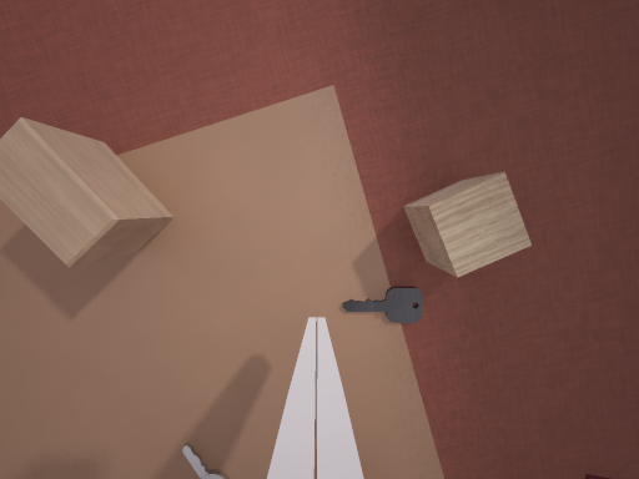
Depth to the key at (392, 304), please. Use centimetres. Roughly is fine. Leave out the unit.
17
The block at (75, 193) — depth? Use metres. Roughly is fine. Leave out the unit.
0.12
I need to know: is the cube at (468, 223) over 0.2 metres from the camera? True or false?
False
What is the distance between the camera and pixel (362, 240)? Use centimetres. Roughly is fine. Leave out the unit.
17
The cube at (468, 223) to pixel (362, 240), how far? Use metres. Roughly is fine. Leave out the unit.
0.06
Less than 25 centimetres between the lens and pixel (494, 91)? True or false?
True
